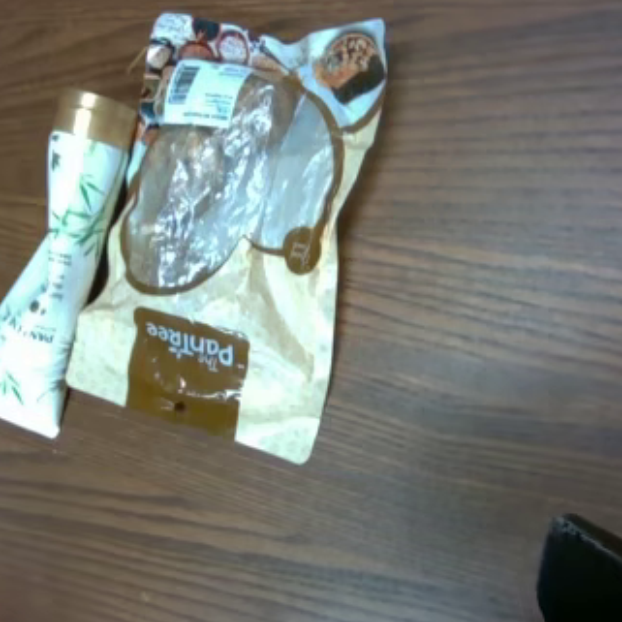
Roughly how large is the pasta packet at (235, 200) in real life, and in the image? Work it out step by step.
Real size ≈ 21.8 cm
Edge pixels: (188, 424), (270, 37)
Size in pixels = sqrt((270 - 188)^2 + (424 - 37)^2) = 396 px
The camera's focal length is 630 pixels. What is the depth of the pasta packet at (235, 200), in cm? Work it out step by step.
Distance from the camera = focal length * real size / size in pixels = 630 * 21.8 / 396 = 34.7 cm
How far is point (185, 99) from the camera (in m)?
0.35
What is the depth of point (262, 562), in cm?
34.6
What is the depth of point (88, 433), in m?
0.40
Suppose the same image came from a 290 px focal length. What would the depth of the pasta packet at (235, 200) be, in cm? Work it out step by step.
Distance from the camera = focal length * real size / size in pixels = 290 * 21.8 / 396 = 16.0 cm
